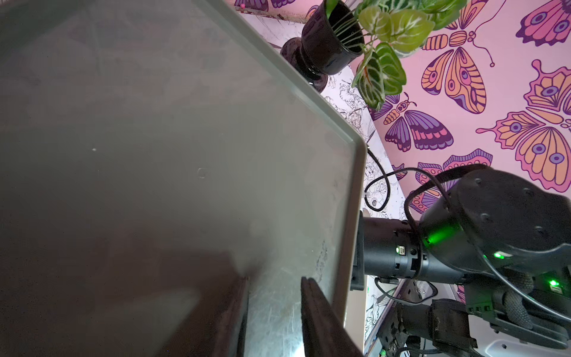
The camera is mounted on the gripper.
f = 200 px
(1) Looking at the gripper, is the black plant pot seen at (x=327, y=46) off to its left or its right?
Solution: Right
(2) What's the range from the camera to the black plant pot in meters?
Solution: Around 0.294 metres
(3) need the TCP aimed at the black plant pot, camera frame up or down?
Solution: Up
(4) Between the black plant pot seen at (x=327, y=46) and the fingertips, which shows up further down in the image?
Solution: The fingertips
